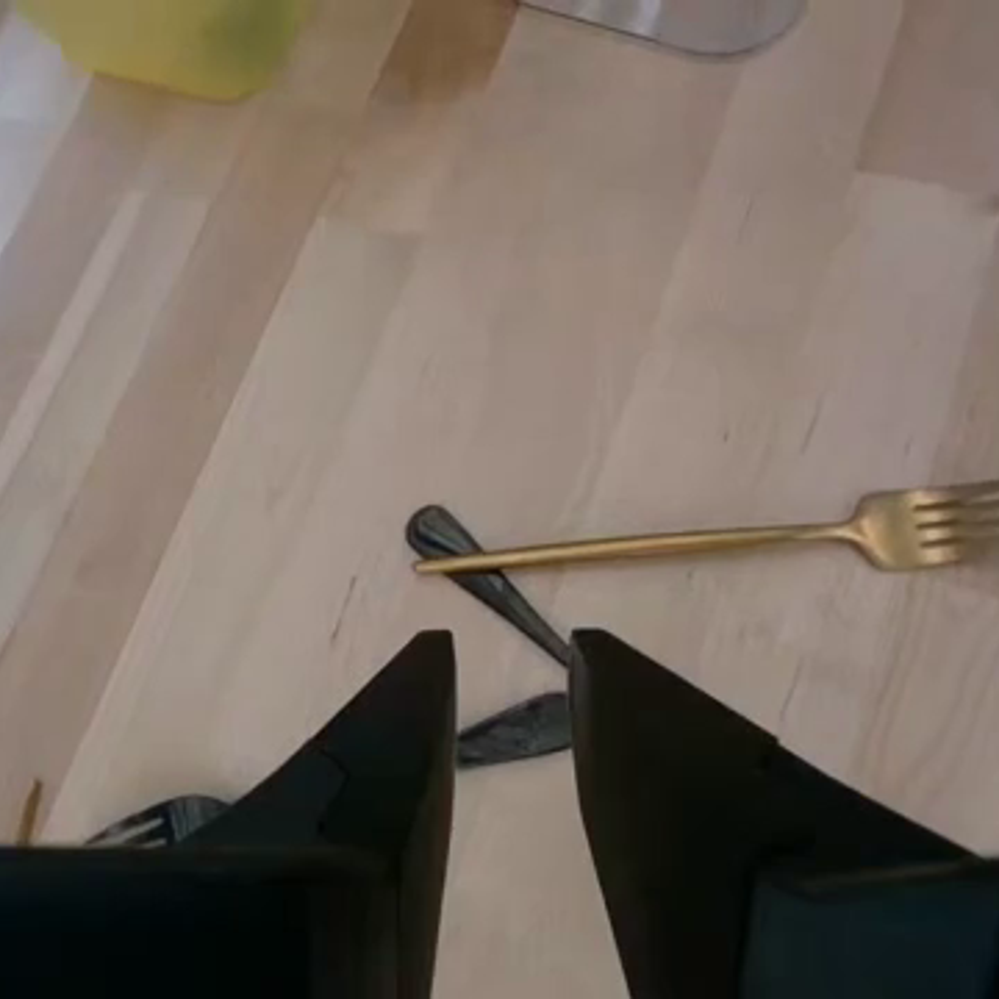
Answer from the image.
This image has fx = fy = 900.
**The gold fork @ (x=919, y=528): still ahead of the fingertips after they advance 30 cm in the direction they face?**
no

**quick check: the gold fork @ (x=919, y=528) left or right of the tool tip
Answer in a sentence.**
To line up with the gold fork @ (x=919, y=528), the gripper must shift right.

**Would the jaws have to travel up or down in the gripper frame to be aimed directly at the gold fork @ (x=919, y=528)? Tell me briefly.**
Go down.

